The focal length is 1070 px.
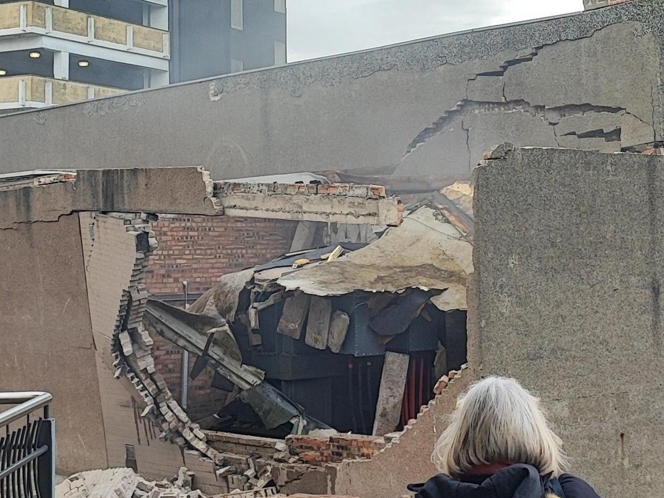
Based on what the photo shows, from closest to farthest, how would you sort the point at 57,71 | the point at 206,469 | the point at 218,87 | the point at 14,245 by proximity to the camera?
the point at 206,469, the point at 14,245, the point at 218,87, the point at 57,71

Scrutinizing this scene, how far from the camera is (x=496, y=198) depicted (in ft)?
33.2

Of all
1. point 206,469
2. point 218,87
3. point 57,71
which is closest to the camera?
point 206,469

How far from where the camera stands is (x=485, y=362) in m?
9.94

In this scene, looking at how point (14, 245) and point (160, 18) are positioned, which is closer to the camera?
point (14, 245)

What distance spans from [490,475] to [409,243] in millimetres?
11121

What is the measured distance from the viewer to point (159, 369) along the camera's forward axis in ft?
45.8

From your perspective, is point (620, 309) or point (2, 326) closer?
point (620, 309)

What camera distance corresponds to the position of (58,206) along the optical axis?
48.0ft

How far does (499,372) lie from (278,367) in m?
3.97

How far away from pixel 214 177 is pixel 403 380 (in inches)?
330

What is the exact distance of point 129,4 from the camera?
5138 centimetres

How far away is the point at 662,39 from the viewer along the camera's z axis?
42.0 feet

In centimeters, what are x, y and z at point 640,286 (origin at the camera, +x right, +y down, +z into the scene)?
(321, 38, 1091)

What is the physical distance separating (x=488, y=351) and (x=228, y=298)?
494 centimetres

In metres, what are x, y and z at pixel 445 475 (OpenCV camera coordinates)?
(0.31, 0.62, 2.90)

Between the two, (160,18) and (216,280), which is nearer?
(216,280)

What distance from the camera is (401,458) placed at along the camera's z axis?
1081 centimetres

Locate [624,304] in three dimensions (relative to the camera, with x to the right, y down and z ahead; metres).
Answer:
(3.00, 0.57, 10.78)

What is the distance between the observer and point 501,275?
10.1 m

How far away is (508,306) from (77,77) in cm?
4182

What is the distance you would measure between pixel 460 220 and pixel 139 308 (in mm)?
4574

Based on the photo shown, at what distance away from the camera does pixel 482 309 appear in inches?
392
